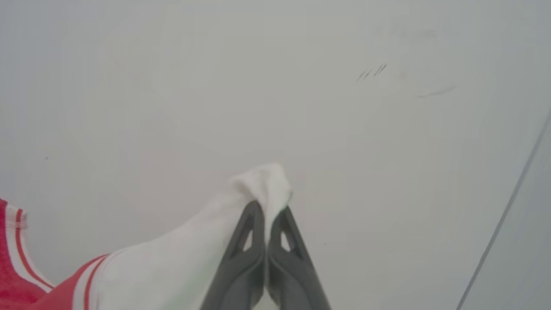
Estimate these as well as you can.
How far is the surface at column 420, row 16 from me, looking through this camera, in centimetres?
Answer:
Depth: 35.0 centimetres.
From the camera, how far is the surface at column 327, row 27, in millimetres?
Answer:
It's roughly 360 millimetres from the lens.
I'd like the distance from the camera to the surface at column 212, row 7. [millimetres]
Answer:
370 millimetres or so.
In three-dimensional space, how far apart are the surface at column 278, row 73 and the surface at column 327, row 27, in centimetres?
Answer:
They're about 7.3 centimetres apart.
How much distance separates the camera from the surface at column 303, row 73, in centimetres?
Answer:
The depth is 36.6 centimetres.
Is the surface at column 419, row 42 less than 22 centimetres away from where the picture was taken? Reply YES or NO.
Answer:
NO.
